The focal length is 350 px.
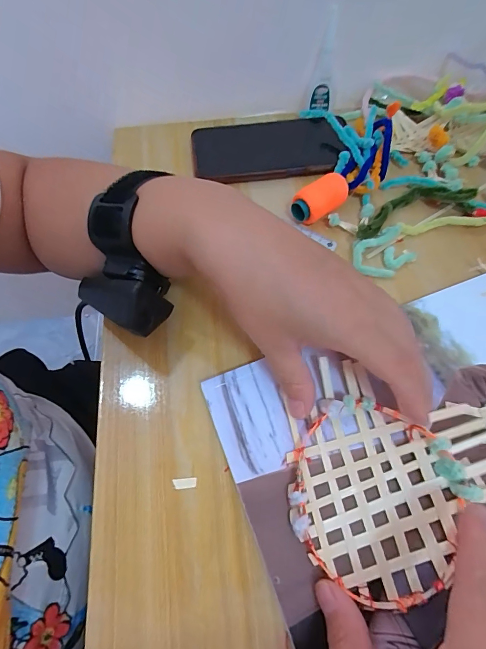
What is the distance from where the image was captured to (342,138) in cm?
34.2

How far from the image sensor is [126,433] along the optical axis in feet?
0.76

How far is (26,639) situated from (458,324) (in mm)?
354

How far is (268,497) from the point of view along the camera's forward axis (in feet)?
0.68

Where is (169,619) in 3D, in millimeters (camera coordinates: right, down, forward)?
(-40, 159, 187)

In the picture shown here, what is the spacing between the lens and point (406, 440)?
22.1 centimetres

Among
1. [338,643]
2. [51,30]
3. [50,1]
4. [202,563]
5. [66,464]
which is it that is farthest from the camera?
[51,30]

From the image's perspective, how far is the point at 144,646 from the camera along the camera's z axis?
7.16 inches

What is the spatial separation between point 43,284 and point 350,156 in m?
0.60

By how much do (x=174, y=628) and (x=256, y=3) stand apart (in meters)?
0.45

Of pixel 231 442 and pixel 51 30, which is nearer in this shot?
pixel 231 442

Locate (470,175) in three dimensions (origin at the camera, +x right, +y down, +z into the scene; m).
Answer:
(0.228, -0.150, 0.348)

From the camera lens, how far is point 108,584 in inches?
7.68

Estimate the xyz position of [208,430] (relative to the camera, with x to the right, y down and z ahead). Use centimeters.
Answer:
(-2.3, 7.1, 23.0)

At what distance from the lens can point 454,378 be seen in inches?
9.50

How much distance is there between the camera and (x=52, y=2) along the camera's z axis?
34.5 centimetres

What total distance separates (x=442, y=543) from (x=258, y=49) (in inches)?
18.70

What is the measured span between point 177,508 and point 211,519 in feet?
0.07

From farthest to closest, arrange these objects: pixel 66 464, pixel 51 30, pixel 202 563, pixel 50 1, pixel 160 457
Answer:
pixel 51 30 → pixel 50 1 → pixel 66 464 → pixel 160 457 → pixel 202 563

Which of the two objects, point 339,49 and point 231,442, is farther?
point 339,49

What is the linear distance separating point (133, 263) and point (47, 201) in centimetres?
7.8

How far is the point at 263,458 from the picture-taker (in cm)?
21.8

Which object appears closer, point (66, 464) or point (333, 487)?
point (333, 487)
